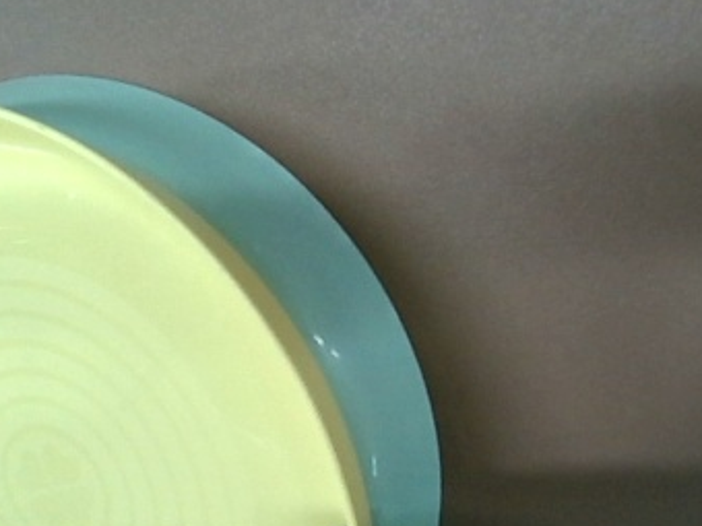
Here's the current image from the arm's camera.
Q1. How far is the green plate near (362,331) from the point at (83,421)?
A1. The estimated distance from the point at (83,421) to the green plate near (362,331) is 2.7 inches.

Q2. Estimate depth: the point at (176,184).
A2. The camera is separated from the point at (176,184) by 7.5 inches.

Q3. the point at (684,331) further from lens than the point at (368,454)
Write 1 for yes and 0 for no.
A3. 0

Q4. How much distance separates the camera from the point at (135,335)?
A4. The point at (135,335) sits 6.9 inches from the camera.

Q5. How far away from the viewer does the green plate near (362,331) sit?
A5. The camera depth at the green plate near (362,331) is 7.1 inches.

